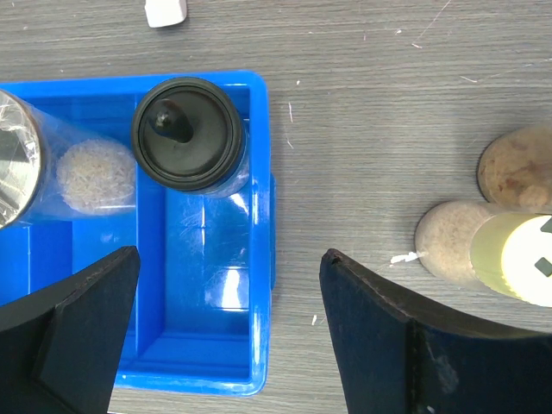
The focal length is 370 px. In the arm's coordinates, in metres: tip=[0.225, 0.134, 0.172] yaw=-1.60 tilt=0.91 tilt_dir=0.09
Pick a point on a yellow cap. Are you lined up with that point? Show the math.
Yellow cap: at (536, 254)
Where the gripper would land if it went straight down: (247, 244)
Gap right in the picture ≈ 0.148 m
Gap up in the picture ≈ -0.003 m
Picture right, in the arm's axes = (cos(yaw), sin(yaw)) = (cos(-1.60), sin(-1.60)) = (-0.029, -1.000)
Picture up, in the arm's axes = (-sin(yaw), cos(yaw)) = (1.000, -0.029)
Move = gap right × picture right + gap up × picture up = 0.148 × (-0.029, -1.000) + (-0.003) × (1.000, -0.029) = (-0.007, -0.148) m
New position = tip + move = (0.225, 0.134) + (-0.007, -0.148) = (0.218, -0.014) m
Length of the move = √((-0.007)² + (-0.148)²) = 0.148 m
Lined up (within 0.02 m)? 0.148 ≥ 0.02, so no
